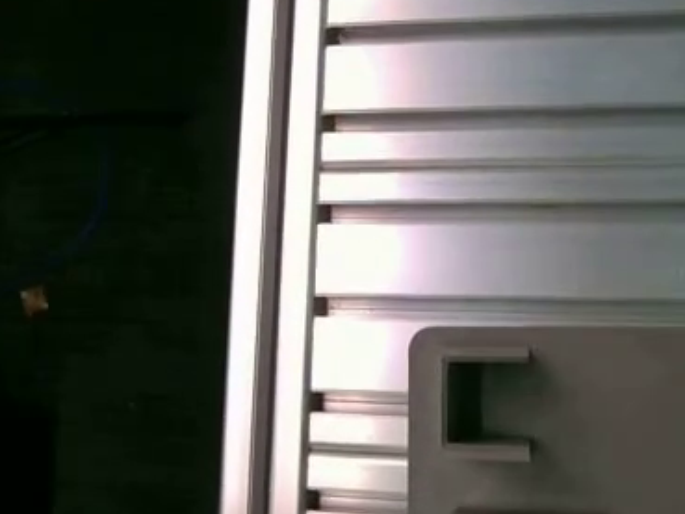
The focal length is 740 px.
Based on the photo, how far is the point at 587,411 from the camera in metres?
0.277

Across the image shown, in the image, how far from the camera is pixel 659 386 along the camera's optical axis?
27.3 cm

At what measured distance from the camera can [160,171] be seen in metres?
1.312

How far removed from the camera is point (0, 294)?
133.5 cm

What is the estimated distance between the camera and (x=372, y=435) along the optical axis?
11.48 inches

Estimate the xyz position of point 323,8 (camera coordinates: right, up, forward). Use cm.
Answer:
(-0.7, 10.3, 31.0)

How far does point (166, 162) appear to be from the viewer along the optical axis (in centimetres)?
131.1

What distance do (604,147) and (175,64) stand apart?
1.160 m

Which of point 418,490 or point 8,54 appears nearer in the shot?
point 418,490

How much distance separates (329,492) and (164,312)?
103.9 cm

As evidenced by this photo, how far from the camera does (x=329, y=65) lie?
1.006ft

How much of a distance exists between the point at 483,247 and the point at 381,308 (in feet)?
0.156

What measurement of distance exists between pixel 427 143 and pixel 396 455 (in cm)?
12.5

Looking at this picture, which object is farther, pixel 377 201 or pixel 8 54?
pixel 8 54

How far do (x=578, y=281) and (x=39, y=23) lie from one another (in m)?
1.341

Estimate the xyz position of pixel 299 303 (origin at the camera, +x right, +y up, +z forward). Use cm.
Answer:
(-1.7, -1.9, 29.9)

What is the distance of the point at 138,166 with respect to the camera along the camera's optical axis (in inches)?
51.94

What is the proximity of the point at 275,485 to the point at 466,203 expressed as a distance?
136mm

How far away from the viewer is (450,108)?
0.297m

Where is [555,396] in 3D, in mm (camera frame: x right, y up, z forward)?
(83, -54, 279)
